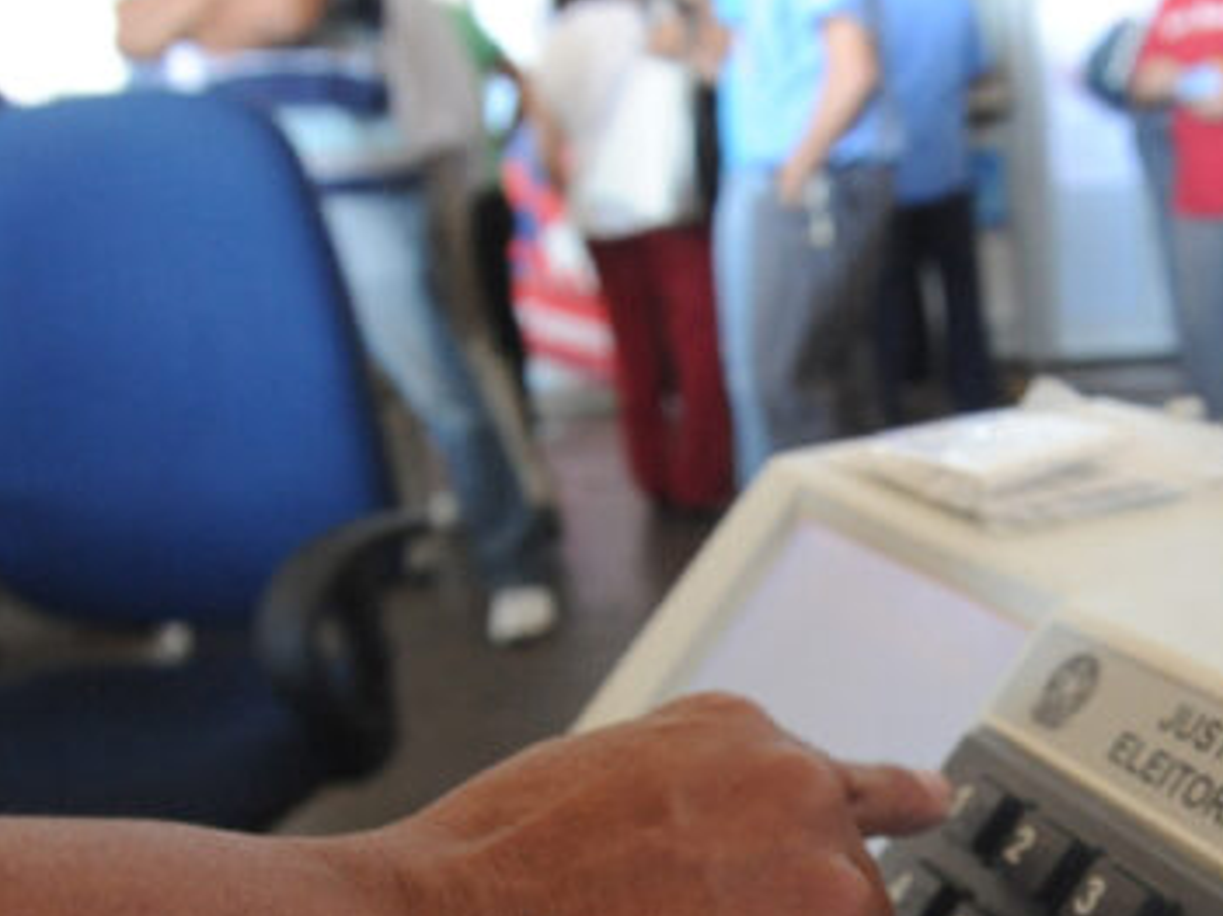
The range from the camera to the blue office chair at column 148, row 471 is 6.5 ft.
